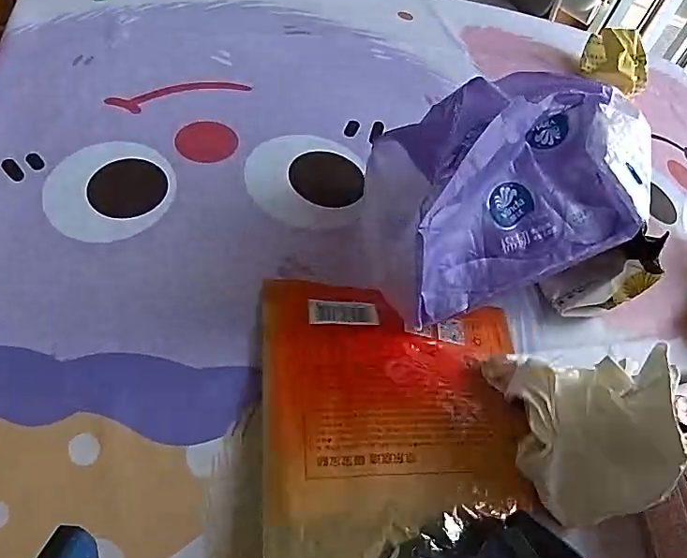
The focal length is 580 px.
Operator: distance from camera to point (215, 52), in millimeters? A rough figure will do. Digits only.
Robot: 349
Operator: distance from camera to point (237, 128), in millimeters? A rough figure will do. Digits only.
Robot: 311
Operator: distance from camera to point (41, 421), in millimeters? A rough figure will do. Digits only.
Robot: 198
Operator: distance from camera to point (164, 338), in millimeters? A rough figure will do. Digits only.
Robot: 230
Operator: distance from camera to point (30, 424), in millimeters? A rough figure will do. Digits only.
Robot: 196
Operator: distance from camera to point (171, 185), in millimeters? A rough figure will do. Digits only.
Robot: 277
Operator: camera to point (338, 81) distance pls
Give it in millimeters. A rough figure will do. Digits only.
Robot: 355
